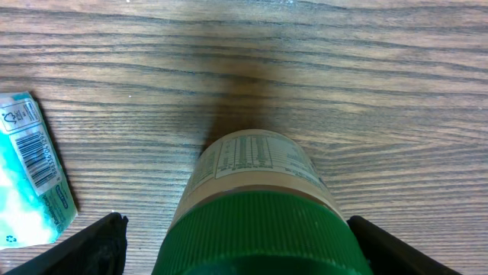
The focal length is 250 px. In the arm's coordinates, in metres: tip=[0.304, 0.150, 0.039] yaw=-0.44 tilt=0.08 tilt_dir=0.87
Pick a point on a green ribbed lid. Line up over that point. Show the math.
Green ribbed lid: pixel (258, 232)
Where the gripper would land: (240, 170)
Offset right in the image ≈ 0.004 m
Offset up in the image ≈ 0.022 m (as if seen from straight overhead; perspective puts the point's pixel below the landing spot)
Image right, in the arm's axes = (cos(yaw), sin(yaw)) = (cos(-0.44), sin(-0.44)) = (0.905, -0.426)
Image up, in the arm's axes = (-sin(yaw), cos(yaw)) = (0.426, 0.905)
Move = offset right · image right + offset up · image up = 0.004 · (0.905, -0.426) + 0.022 · (0.426, 0.905) = (0.013, 0.018) m
Target = tip + move = (0.304, 0.150) + (0.013, 0.018) = (0.317, 0.168) m
Distance to move = √(0.013² + 0.018²) = 0.022 m
Lined up to begin with (within 0.02 m)? 0.022 ≥ 0.02, so no
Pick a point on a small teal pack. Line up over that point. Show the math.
Small teal pack: pixel (38, 208)
Where the gripper would land: (240, 170)
Offset right in the image ≈ -0.099 m
Offset up in the image ≈ -0.010 m
Image right, in the arm's axes = (cos(yaw), sin(yaw)) = (cos(-0.44), sin(-0.44)) = (0.905, -0.426)
Image up, in the arm's axes = (-sin(yaw), cos(yaw)) = (0.426, 0.905)
Move = offset right · image right + offset up · image up = -0.099 · (0.905, -0.426) + (-0.010) · (0.426, 0.905) = (-0.094, 0.033) m
Target = tip + move = (0.304, 0.150) + (-0.094, 0.033) = (0.210, 0.183) m
Distance to move = √((-0.094)² + 0.033²) = 0.100 m
Lined up to begin with (within 0.02 m)? 0.100 ≥ 0.02, so no
